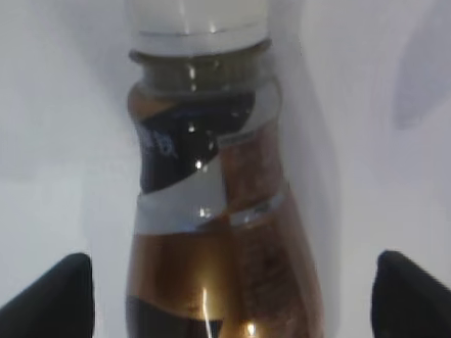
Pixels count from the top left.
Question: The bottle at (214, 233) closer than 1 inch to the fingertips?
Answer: yes

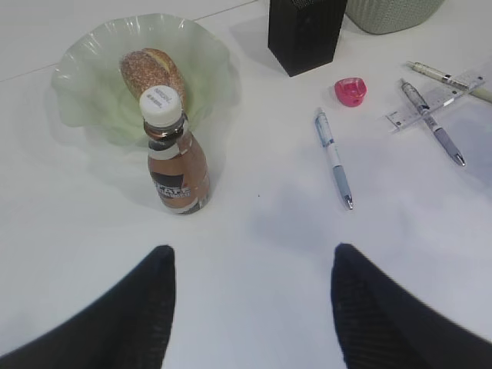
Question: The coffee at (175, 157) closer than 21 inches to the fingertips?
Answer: yes

